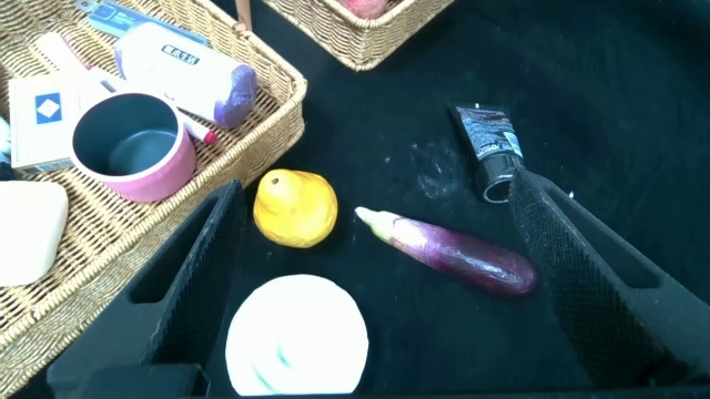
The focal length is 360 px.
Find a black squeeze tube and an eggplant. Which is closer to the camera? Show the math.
Black squeeze tube: pixel (486, 132), depth ≈ 37.6 cm
Eggplant: pixel (455, 253), depth ≈ 31.4 cm
Depths: 31.4 < 37.6
Closer: eggplant
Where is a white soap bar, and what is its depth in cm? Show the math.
Pixel: (33, 200)
Endpoints: (34, 182), (34, 282)
Span in the image = 282 - 182 = 100 px
Actual span ≈ 8.3 cm
Distance from the camera = focal length × actual span / span in the image = 360 × 8.3 / 100 = 29.9 cm
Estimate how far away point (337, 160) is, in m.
0.377
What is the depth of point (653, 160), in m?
0.424
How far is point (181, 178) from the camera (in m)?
0.318
